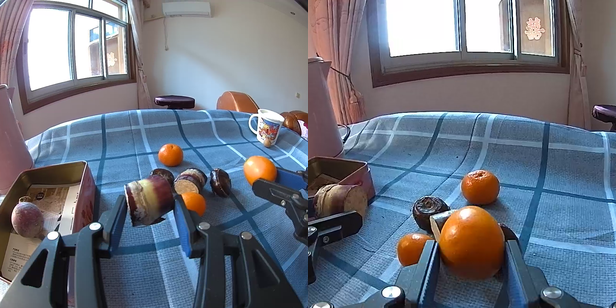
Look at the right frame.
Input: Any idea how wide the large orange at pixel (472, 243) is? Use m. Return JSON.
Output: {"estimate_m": 0.032}
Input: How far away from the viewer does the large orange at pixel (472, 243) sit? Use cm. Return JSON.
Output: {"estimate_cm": 10.8}
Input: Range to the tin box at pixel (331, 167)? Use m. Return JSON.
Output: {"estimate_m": 0.351}
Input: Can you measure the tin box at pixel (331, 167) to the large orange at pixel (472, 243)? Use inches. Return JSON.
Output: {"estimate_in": 13.4}
